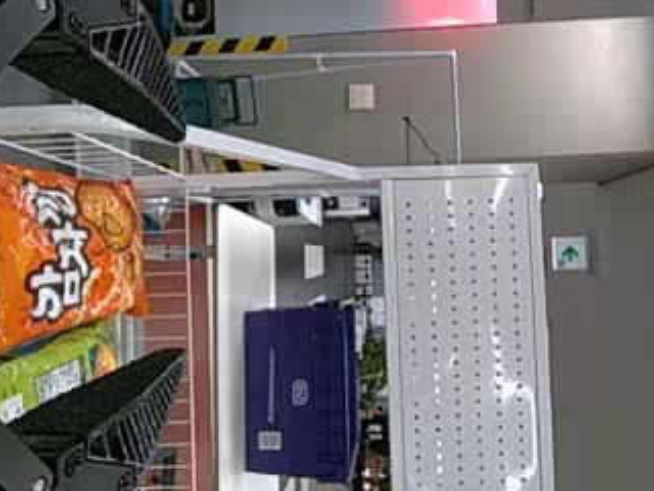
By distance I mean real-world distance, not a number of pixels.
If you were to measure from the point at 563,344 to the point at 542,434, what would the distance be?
2.88m

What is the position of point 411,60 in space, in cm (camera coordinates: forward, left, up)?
(219.1, -42.9, 93.0)

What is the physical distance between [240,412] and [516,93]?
1883 millimetres

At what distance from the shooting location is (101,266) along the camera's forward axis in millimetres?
444

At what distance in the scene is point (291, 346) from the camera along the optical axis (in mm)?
1391

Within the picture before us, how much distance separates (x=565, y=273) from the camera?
9.711 ft

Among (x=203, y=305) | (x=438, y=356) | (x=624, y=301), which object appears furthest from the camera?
(x=624, y=301)

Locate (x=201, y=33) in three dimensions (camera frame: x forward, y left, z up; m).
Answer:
(2.369, 0.658, 1.117)

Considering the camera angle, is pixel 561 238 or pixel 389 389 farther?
pixel 561 238

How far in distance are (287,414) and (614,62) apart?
2177mm

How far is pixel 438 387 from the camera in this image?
1.714 feet

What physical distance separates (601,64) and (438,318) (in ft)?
7.12

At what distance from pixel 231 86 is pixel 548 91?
4.942ft

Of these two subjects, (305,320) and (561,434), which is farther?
(561,434)

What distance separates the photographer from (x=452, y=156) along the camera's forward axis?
2138 mm

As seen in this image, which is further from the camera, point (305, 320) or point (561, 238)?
point (561, 238)

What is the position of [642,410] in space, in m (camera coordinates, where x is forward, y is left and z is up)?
(2.357, -1.781, -0.930)

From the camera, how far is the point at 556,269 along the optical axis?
2.96 m

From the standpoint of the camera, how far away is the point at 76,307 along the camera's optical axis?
0.41 metres

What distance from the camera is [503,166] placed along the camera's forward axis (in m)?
0.53

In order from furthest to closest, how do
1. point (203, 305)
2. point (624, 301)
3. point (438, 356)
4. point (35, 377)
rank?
point (624, 301) → point (203, 305) → point (438, 356) → point (35, 377)

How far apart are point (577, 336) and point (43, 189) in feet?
10.83

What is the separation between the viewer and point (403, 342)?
528mm
